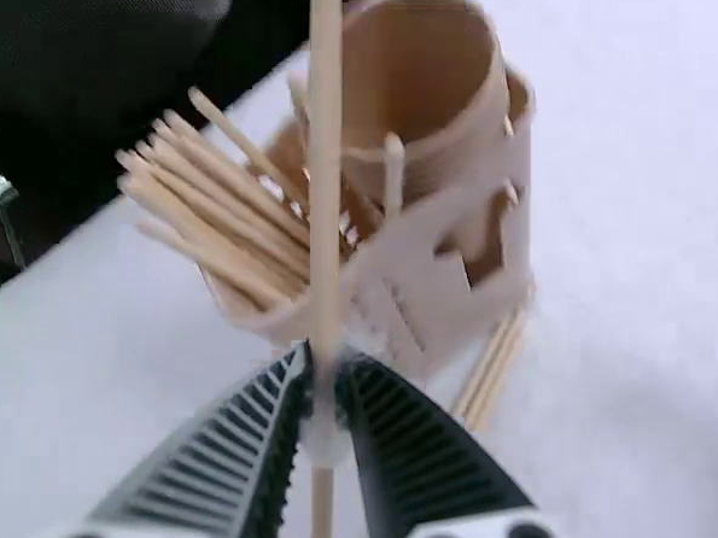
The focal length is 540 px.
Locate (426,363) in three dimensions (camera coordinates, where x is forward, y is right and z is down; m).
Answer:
(0.315, 0.039, 0.054)

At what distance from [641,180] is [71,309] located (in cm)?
42.7

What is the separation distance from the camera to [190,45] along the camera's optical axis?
23.41 inches

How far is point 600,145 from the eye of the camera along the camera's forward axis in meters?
0.363

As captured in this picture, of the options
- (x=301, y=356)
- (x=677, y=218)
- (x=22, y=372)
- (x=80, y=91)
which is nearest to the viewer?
(x=301, y=356)

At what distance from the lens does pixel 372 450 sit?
9.9 cm

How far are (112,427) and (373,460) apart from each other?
1.123 feet

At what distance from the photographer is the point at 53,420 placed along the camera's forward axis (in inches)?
15.69

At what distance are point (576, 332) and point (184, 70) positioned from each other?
513mm

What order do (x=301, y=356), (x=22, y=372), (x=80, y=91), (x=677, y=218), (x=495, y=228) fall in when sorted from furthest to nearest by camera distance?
(x=80, y=91), (x=22, y=372), (x=677, y=218), (x=495, y=228), (x=301, y=356)

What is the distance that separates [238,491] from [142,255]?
0.384 meters

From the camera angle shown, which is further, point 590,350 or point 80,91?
point 80,91

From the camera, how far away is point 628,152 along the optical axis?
35.7cm

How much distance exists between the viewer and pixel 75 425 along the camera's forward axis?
39.1cm

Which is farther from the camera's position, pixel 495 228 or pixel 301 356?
pixel 495 228

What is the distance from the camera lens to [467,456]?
0.307ft

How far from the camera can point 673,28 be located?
1.249ft

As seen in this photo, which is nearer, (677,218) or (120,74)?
(677,218)

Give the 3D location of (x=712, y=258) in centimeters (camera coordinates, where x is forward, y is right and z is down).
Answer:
(31.9, 20.3, -0.6)

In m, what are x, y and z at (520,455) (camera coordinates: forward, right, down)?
(0.301, 0.088, 0.102)

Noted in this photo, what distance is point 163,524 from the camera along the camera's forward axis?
0.258 feet

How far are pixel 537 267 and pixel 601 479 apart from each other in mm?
123

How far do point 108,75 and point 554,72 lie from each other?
44.0cm
